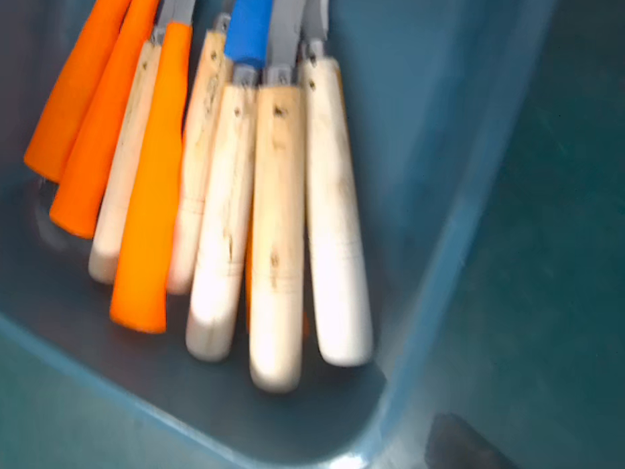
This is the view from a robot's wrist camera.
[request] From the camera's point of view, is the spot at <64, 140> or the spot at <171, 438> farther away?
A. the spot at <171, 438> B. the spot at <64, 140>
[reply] A
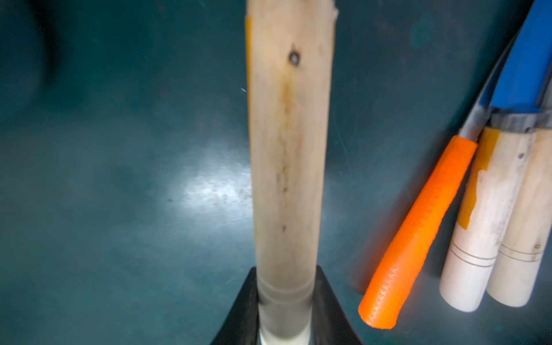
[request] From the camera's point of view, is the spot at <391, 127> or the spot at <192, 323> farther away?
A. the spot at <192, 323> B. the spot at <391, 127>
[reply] A
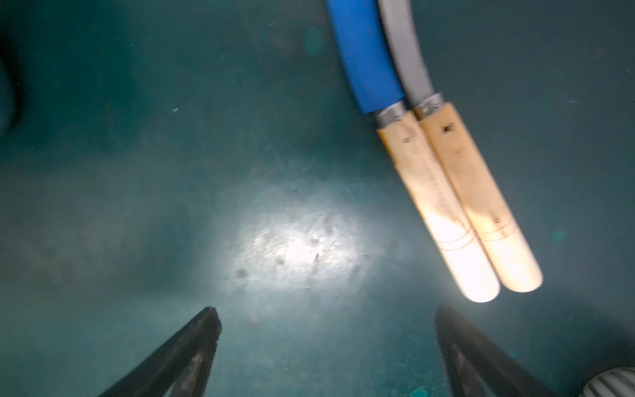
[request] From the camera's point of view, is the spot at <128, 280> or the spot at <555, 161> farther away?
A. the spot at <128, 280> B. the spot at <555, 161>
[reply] A
